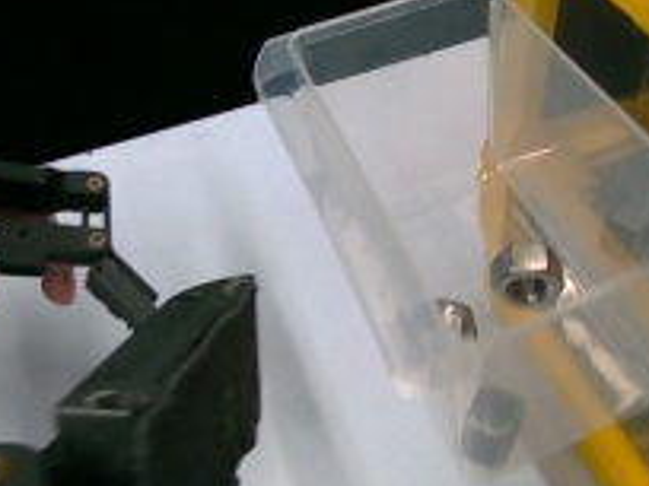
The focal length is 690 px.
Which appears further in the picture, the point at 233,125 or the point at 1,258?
the point at 233,125

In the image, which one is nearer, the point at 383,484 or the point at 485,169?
the point at 485,169

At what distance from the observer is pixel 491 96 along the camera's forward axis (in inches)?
9.29

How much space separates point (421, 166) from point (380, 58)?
5.1 cm

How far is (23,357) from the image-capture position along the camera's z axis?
15.37 inches

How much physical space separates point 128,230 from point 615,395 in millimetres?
333

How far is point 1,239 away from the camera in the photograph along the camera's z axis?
0.258 meters

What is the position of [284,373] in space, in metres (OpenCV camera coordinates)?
(-0.019, 0.067, 0.362)

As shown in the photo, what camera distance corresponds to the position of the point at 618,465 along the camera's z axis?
0.919 feet

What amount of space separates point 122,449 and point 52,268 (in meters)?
0.218

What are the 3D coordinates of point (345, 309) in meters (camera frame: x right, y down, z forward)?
(0.013, 0.037, 0.383)

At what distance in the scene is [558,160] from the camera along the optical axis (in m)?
0.210

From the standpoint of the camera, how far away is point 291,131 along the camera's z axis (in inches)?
7.47

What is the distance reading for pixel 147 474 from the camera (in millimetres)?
68

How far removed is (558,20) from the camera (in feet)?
0.748

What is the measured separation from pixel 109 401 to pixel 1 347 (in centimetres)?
36.2

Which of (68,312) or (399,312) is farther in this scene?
(68,312)

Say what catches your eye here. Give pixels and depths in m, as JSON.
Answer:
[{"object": "drawer", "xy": [392, 138], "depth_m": 0.240}]
